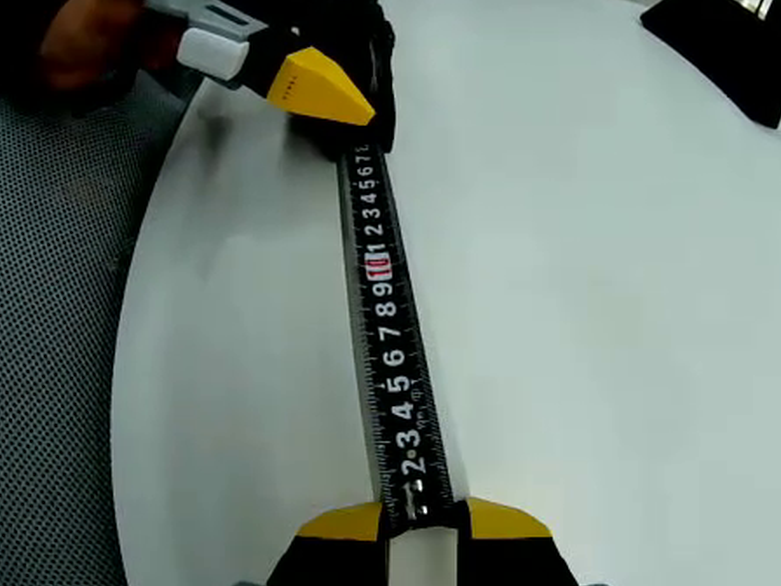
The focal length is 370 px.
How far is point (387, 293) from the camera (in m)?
0.139
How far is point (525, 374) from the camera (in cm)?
14.2
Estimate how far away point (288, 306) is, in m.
0.155
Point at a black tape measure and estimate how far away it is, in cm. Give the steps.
Pixel: (394, 384)
Endpoints: (355, 344), (418, 332)
Size in pixels = sqrt((418 - 355)^2 + (344 - 332)^2) = 64 px
Actual size: about 2.3 cm
Depth = focal length * actual size / size in pixels = 370 * 2.3 / 64 = 13.3 cm
